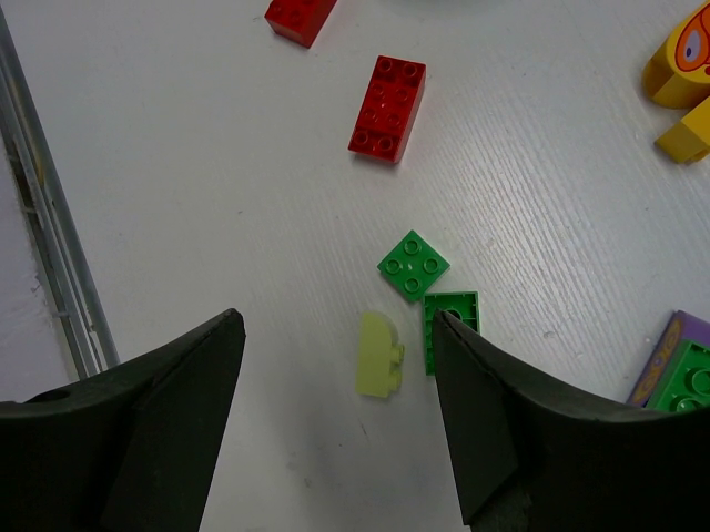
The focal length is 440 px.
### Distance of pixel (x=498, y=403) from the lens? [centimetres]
8.1 centimetres.

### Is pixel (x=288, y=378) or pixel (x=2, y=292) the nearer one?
Pixel (x=288, y=378).

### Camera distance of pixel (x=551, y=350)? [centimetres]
25.6 centimetres.

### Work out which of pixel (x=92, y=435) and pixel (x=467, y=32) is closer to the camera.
Pixel (x=92, y=435).

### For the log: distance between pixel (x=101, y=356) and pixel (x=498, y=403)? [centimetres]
33.6 centimetres.

